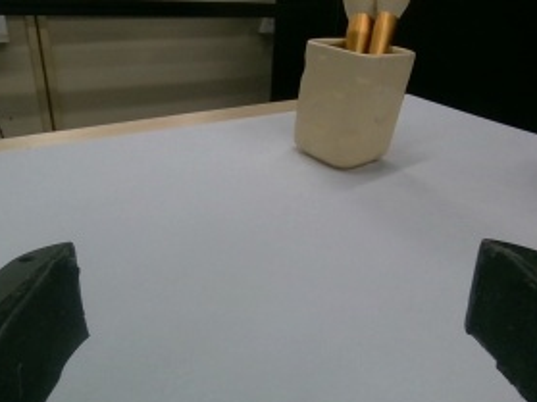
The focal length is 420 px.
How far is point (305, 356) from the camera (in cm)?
21.2
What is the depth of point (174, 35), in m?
1.524
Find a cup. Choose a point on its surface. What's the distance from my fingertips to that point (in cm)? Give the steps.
Where the fingertips would meet: pixel (271, 255), depth ~ 11.2 cm
Cup: pixel (353, 100), depth ~ 37.0 cm
Forward = object depth - fingertip depth = 37.0 - 11.2 = 25.8 cm
Right of the fingertips ~ 9.8 cm
Down from the fingertips ~ -12.2 cm
Straight-line distance = sqrt(forward**2 + right**2 + down**2) = sqrt(25.8**2 + 9.8**2 + (-12.2)**2) = 30.2 cm
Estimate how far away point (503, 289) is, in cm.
8.3
